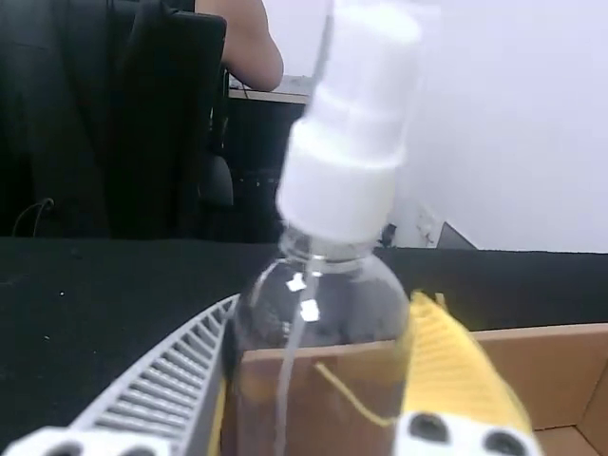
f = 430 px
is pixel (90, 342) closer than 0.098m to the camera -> no
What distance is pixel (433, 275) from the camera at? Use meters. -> 0.309m
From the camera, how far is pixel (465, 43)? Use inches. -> 47.7in
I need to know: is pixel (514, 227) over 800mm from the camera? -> yes
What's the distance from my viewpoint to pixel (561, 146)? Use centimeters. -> 88.6cm
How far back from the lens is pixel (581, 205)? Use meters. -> 0.838m
